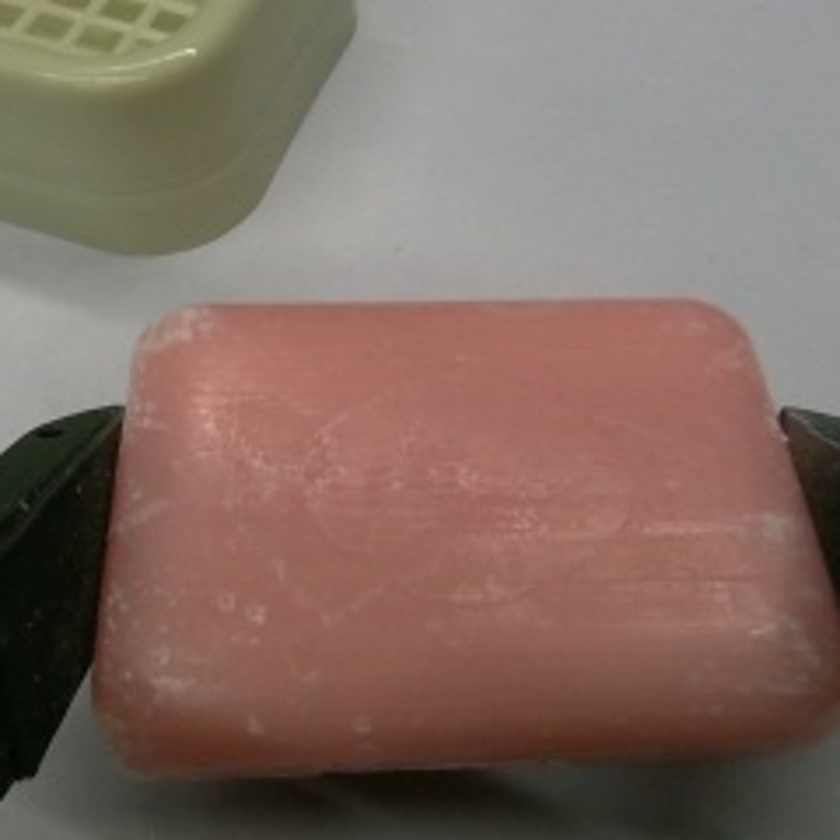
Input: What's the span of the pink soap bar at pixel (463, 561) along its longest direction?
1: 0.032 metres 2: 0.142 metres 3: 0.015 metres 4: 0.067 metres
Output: 4
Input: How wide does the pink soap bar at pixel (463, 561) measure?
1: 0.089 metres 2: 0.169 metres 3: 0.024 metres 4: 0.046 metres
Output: 4
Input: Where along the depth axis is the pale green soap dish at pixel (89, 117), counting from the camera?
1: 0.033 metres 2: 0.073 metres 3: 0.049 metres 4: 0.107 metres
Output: 4
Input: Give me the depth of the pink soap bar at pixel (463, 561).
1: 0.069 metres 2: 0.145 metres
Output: 1
